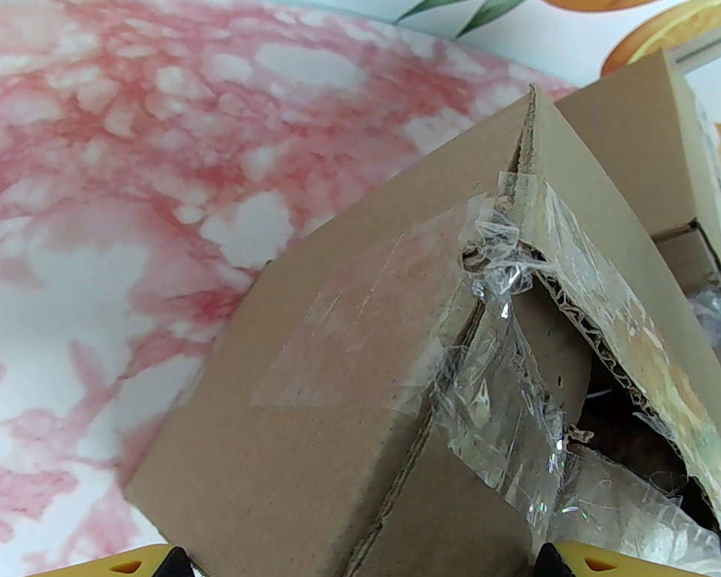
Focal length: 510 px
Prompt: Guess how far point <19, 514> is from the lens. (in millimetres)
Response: 151 mm

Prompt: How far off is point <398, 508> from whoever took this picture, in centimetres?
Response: 6.3 cm

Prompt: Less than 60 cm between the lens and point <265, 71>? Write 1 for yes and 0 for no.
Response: 1

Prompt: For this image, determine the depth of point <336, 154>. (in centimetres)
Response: 30.2 cm

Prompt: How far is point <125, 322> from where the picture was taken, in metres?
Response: 0.203 m

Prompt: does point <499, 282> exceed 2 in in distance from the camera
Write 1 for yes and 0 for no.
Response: 1

